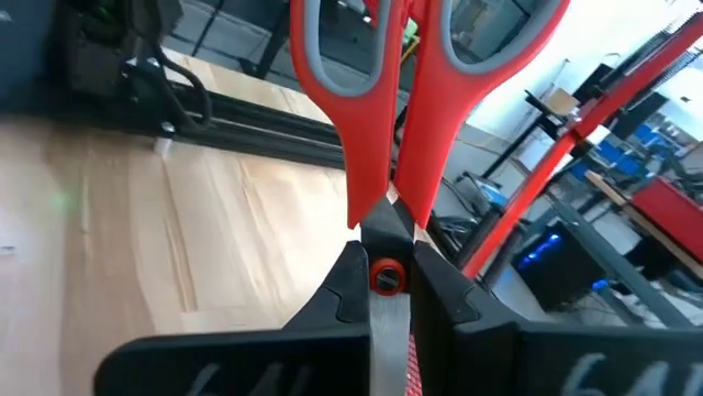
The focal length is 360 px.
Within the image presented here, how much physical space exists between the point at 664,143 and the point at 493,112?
1744mm

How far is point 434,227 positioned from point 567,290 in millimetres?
2375

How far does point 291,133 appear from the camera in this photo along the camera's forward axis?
0.423 metres

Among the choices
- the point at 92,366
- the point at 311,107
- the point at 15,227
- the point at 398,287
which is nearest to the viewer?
the point at 398,287

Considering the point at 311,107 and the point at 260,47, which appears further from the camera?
the point at 260,47

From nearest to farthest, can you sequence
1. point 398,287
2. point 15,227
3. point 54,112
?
1. point 398,287
2. point 15,227
3. point 54,112

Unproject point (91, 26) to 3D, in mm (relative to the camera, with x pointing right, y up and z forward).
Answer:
(-182, 117, 240)

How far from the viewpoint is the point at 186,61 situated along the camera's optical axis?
0.431m

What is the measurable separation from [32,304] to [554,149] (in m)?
0.369

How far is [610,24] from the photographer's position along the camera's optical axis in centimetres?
410.8

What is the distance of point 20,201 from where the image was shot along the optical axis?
0.208 metres

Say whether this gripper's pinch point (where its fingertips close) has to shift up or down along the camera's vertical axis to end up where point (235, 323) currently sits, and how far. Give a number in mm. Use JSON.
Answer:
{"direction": "down", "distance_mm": 63}

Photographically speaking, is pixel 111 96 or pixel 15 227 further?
pixel 111 96

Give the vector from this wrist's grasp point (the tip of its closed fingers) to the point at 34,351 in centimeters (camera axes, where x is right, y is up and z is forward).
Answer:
(-16.1, -5.3, 5.5)

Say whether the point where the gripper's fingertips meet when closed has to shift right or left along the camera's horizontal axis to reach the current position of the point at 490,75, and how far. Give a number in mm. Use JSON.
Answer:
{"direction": "right", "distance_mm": 23}

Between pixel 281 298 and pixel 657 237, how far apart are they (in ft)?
8.672

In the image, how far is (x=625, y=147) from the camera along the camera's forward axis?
3.280m

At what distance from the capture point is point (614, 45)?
4154mm

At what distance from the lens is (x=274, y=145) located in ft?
1.269

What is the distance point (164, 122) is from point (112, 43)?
0.213 feet

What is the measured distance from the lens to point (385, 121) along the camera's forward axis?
3.69 inches

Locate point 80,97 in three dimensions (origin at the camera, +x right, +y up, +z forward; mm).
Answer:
(-206, 75, 260)

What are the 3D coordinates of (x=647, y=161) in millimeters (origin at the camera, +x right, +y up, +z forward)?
(2514, 322, 3047)

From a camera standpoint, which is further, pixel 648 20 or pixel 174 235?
pixel 648 20

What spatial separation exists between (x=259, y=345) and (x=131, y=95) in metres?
0.316

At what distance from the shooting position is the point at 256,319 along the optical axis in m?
0.240

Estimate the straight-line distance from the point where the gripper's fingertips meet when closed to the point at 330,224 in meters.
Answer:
0.257
